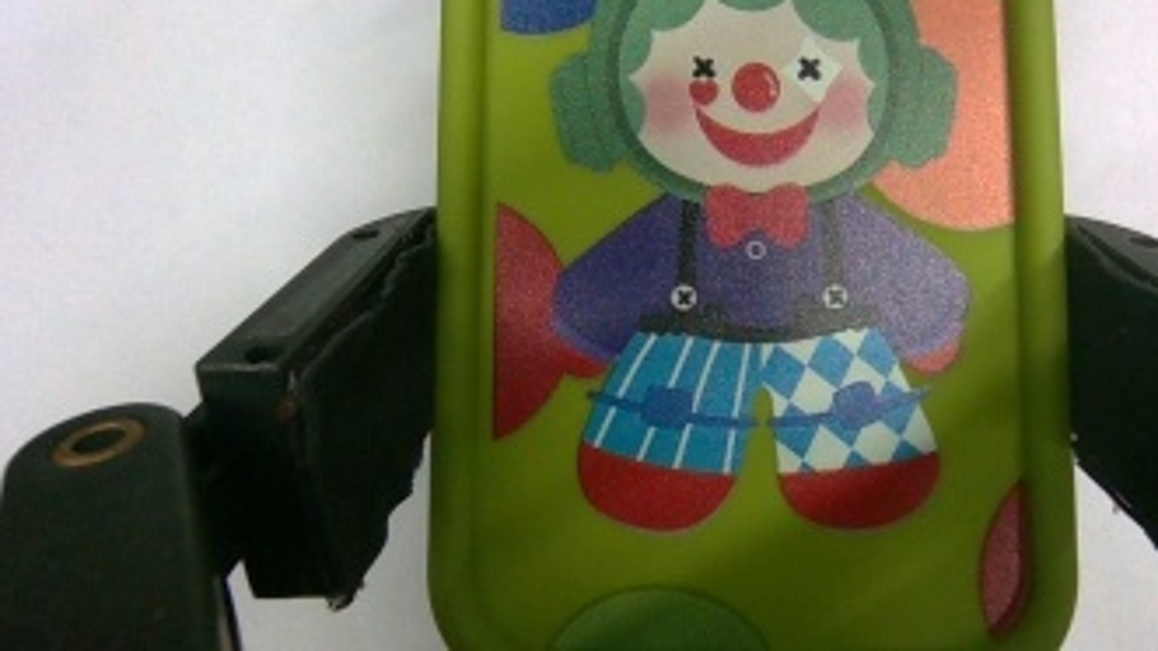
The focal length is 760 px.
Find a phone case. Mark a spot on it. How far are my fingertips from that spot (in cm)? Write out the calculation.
Where the fingertips would meet: at (736, 282), depth ≈ 11.4 cm
Phone case: at (757, 467), depth ≈ 8.0 cm
Ahead = object depth − fingertip depth = 8.0 − 11.4 = -3.4 cm
Right of the fingertips ≈ -0.1 cm
Down from the fingertips ≈ 1.7 cm
Straight-line distance = √(ahead² + right² + down²) = √((-3.4)² + (-0.1)² + 1.7²) = 3.8 cm
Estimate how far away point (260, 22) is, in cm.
17.6
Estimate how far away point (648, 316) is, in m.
0.082
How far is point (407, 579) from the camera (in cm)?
13.8
